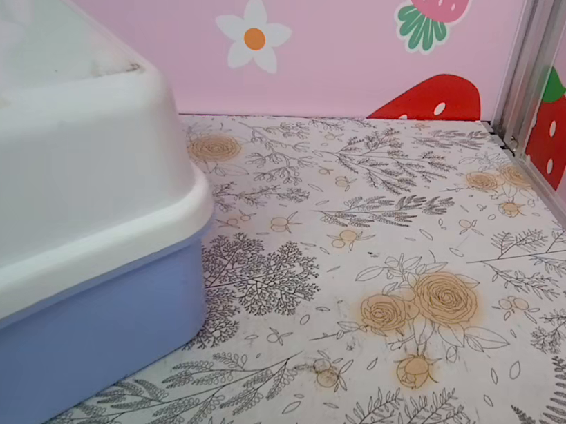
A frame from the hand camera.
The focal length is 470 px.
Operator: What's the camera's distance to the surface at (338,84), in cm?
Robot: Approximately 47.3 cm.
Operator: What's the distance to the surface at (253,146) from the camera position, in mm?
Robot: Approximately 404 mm.
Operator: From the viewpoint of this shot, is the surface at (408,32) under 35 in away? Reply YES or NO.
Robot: YES.
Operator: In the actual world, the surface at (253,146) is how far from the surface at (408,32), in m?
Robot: Approximately 0.189 m.
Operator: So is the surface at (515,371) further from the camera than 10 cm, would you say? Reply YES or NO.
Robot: YES.
